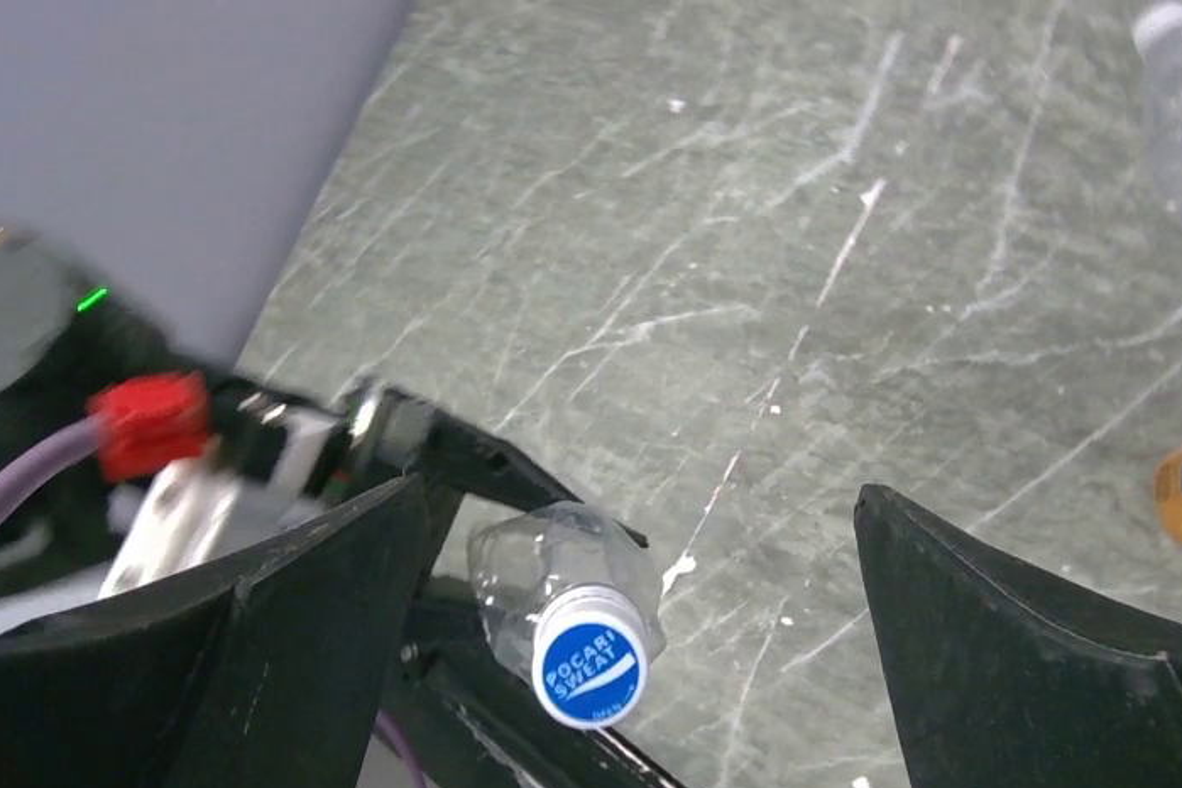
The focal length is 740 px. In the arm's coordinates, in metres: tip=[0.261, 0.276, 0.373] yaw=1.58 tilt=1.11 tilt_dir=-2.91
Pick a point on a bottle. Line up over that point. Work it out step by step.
Bottle: at (535, 567)
Where the gripper would land: (885, 530)
Offset right in the image ≈ -0.078 m
Offset up in the image ≈ -0.017 m
Image right, in the arm's axes = (cos(yaw), sin(yaw)) = (cos(1.58), sin(1.58)) = (-0.009, 1.000)
Image up, in the arm's axes = (-sin(yaw), cos(yaw)) = (-1.000, -0.009)
Move = offset right * image right + offset up * image up = -0.078 * (-0.009, 1.000) + (-0.017) * (-1.000, -0.009) = (0.018, -0.078) m
New position = tip + move = (0.261, 0.276) + (0.018, -0.078) = (0.279, 0.198) m
Distance to move = sqrt(0.018^2 + (-0.078)^2) = 0.080 m
Lined up before the move (within 0.02 m)? 0.080 >= 0.02, so no
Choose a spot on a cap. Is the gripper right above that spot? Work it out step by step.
Cap: at (591, 651)
Where the gripper would land: (885, 530)
Offset right in the image ≈ -0.030 m
Offset up in the image ≈ -0.037 m
Image right, in the arm's axes = (cos(yaw), sin(yaw)) = (cos(1.58), sin(1.58)) = (-0.009, 1.000)
Image up, in the arm's axes = (-sin(yaw), cos(yaw)) = (-1.000, -0.009)
Move = offset right * image right + offset up * image up = -0.030 * (-0.009, 1.000) + (-0.037) * (-1.000, -0.009) = (0.037, -0.030) m
New position = tip + move = (0.261, 0.276) + (0.037, -0.030) = (0.298, 0.246) m
Distance to move = sqrt(0.037^2 + (-0.030)^2) = 0.048 m
Lined up (within 0.02 m)? 0.048 >= 0.02, so no
